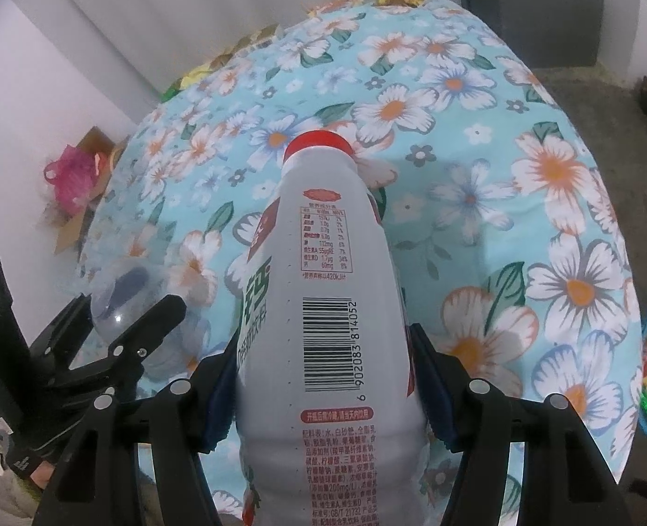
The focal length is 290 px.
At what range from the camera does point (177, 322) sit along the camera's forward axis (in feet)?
0.48

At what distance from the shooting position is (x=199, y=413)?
0.07 meters

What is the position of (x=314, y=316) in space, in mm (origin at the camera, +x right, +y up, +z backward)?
(-3, -17, -88)

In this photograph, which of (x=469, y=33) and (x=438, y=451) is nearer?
(x=438, y=451)

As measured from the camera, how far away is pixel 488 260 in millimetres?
130

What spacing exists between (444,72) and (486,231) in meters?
0.15

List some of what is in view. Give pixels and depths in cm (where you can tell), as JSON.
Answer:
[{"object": "pink bag", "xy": [73, 177]}, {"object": "red cap", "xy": [318, 142], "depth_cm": 14.7}, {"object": "cup", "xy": [115, 308]}, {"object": "white drink bottle", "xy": [325, 326], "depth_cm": 8.7}]

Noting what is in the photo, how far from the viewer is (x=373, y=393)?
0.08 metres

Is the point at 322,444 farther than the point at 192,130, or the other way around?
the point at 192,130

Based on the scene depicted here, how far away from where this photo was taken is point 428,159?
0.16 metres

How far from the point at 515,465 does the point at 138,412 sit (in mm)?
153

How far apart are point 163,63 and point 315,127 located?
1.08 meters

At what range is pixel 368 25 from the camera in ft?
0.80

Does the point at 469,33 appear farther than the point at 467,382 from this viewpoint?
Yes

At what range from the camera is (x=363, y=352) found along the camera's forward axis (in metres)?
0.08

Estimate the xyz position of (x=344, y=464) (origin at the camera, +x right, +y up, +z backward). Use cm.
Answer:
(0.5, -5.6, -6.5)

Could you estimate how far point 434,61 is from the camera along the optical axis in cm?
19.3

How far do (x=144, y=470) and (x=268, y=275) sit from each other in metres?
0.21
